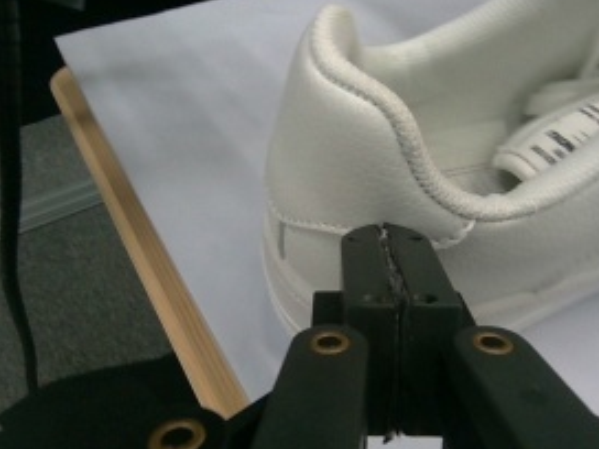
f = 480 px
What's the camera depth reading for the surface at (540, 298)? Report lengths in millimetres. Number only.
118
Report the point-to-point distance between the surface at (36, 260) and the surface at (91, 344). Report lengths in millimetres. Number only.
261
Find the depth of the surface at (305, 161). Report lengths in millimetres. Number only.
103
Depth-wise, the surface at (124, 214) or the surface at (313, 95): which comes first?
surface at (313, 95)
Distance from camera to the surface at (36, 260): does it exceed 2400mm?
no
